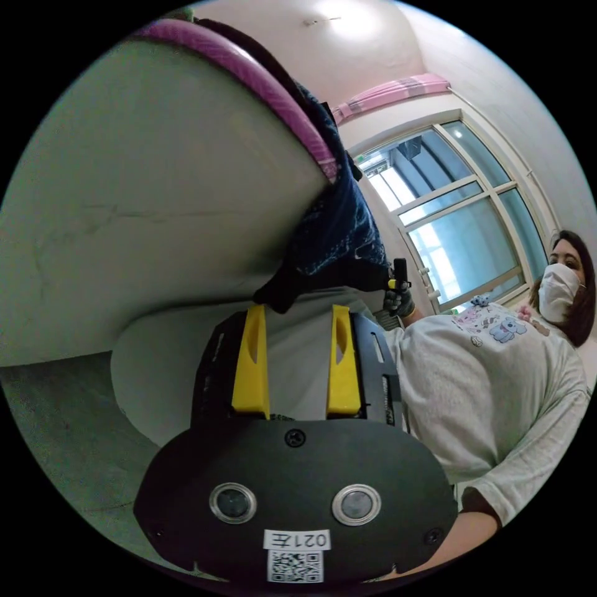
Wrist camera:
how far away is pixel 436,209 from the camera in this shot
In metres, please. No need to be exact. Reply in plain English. It's roughly 1.3 meters from the lens.
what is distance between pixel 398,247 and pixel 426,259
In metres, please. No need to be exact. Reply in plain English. approx 0.3 meters
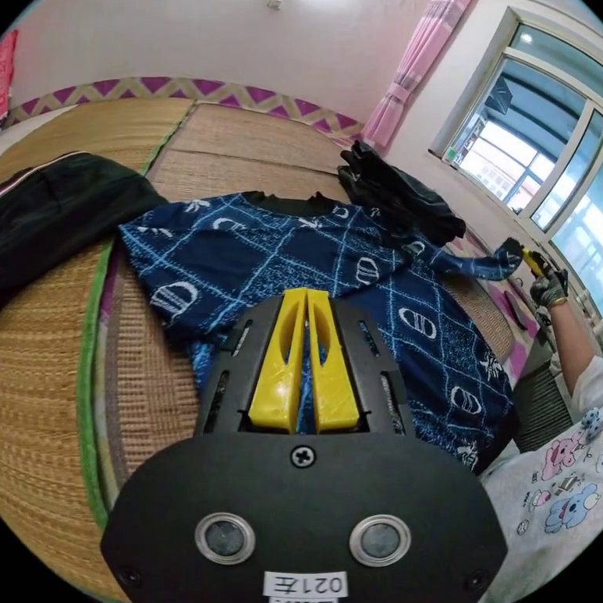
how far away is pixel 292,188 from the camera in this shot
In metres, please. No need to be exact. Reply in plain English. It's roughly 0.5 meters from the lens.
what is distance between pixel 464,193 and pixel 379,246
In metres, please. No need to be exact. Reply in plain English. approx 1.2 meters
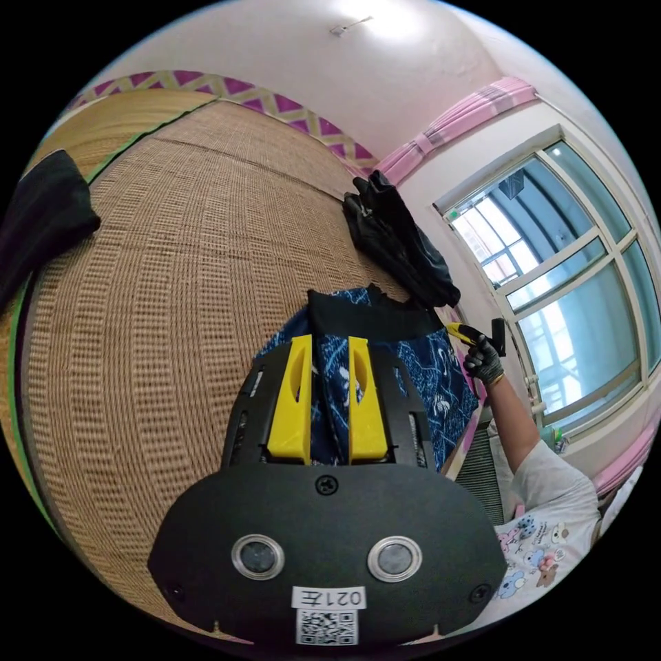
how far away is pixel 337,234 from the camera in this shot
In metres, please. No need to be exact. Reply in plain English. It's roughly 0.4 meters from the lens.
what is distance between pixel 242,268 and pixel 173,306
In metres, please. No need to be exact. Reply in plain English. approx 0.1 meters
